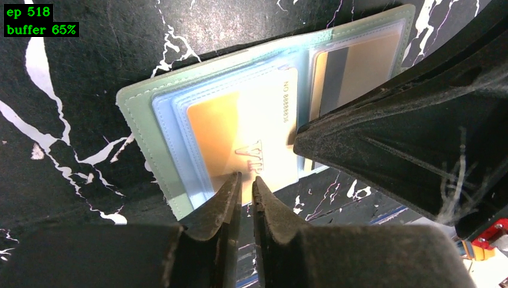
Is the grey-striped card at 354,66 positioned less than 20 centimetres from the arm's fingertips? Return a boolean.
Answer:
true
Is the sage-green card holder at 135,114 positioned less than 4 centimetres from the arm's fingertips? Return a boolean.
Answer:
false
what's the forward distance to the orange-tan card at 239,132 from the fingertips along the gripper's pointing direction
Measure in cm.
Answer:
0.9 centimetres
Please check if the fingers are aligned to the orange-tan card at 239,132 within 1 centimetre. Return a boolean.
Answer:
false
